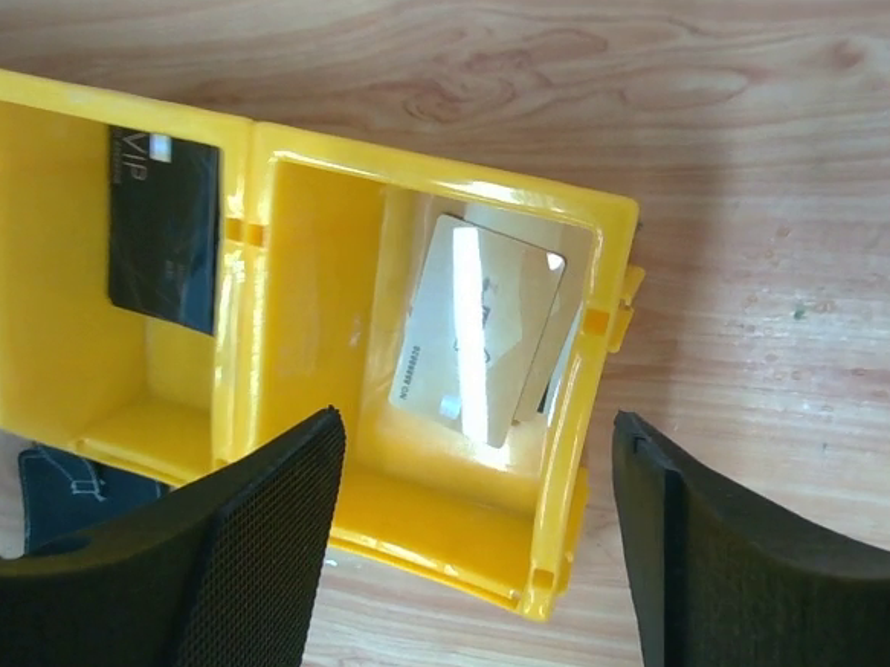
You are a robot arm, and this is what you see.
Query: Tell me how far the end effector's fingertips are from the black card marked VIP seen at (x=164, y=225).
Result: 8.0in
